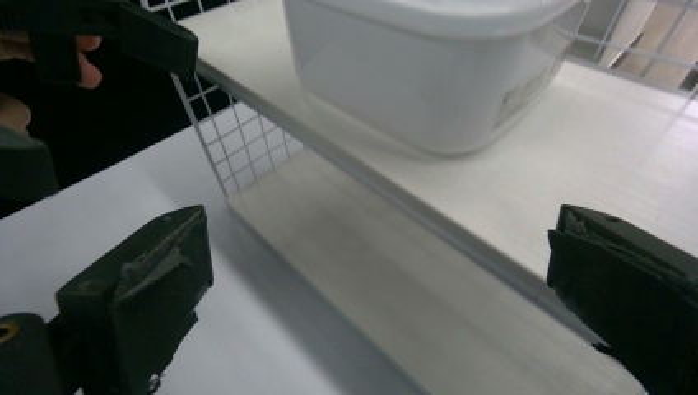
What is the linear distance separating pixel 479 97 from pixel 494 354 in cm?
23.0

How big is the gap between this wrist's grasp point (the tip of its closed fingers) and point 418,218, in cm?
4.3

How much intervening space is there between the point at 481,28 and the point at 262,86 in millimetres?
134

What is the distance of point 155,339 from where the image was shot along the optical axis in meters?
0.065

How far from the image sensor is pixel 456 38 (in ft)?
0.369

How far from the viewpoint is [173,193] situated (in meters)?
0.431

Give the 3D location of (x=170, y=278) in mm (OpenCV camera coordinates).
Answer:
(-34, 16, 68)

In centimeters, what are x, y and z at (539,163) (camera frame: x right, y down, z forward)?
(8.3, -1.5, 15.5)

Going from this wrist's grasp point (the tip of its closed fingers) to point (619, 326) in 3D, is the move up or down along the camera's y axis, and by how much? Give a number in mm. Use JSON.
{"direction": "down", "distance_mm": 19}

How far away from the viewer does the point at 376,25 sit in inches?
5.22

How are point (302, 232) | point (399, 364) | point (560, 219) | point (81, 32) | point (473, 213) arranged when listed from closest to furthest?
1. point (560, 219)
2. point (473, 213)
3. point (81, 32)
4. point (399, 364)
5. point (302, 232)

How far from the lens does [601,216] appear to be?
82mm

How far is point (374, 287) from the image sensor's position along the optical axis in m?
0.326

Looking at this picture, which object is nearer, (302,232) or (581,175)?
(581,175)

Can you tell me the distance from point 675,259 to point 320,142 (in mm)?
140

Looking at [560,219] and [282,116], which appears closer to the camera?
[560,219]

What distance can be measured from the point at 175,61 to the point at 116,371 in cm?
17.0

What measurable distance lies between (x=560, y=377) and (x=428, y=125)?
24.2 centimetres

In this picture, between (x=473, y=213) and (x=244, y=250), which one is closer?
(x=473, y=213)

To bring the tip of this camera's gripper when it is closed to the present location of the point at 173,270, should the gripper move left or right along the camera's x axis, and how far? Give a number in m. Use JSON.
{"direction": "left", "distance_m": 0.042}

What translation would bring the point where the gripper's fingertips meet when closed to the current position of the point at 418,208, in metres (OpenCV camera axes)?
(0.020, -0.002, 0.034)

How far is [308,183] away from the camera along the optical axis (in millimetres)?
415

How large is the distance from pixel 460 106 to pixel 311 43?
0.255ft

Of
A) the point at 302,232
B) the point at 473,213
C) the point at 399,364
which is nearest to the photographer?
the point at 473,213

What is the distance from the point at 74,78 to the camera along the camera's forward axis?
182mm

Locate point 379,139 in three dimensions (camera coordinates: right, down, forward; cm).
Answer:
(1.5, -2.7, 16.9)

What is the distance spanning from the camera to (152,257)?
0.063 meters
